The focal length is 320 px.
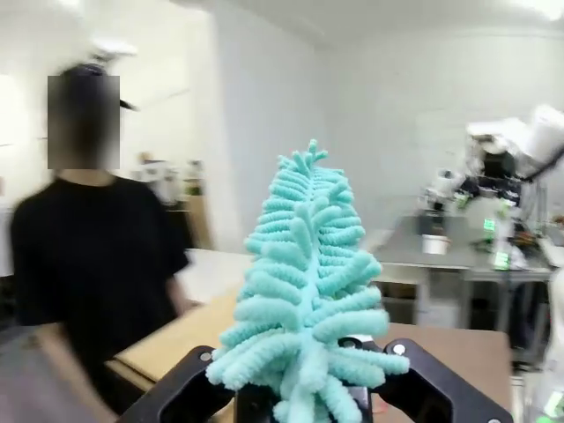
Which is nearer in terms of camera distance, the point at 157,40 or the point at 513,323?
the point at 513,323

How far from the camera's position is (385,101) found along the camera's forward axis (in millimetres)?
3048

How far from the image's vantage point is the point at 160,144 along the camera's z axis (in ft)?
9.716

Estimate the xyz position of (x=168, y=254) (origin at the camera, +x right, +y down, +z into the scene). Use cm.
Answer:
(-31.3, 10.3, 82.8)

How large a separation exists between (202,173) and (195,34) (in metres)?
0.962

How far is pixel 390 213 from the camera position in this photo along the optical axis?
3311mm

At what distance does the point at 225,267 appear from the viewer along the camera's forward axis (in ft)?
5.580

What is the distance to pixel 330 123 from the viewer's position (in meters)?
3.377

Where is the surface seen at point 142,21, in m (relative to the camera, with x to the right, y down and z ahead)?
(-1.618, -2.229, 2.916)

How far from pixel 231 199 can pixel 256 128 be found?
0.568 m

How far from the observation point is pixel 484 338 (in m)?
0.784

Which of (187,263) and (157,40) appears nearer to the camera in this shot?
(187,263)

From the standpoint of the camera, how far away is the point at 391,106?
3029 mm

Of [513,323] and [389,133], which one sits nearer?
[513,323]

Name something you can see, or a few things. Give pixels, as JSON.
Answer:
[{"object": "fluffy teal duster", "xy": [308, 292]}]

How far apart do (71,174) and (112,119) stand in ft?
0.562

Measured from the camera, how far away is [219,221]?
209.1 cm

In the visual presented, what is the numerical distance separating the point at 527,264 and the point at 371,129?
2160 mm
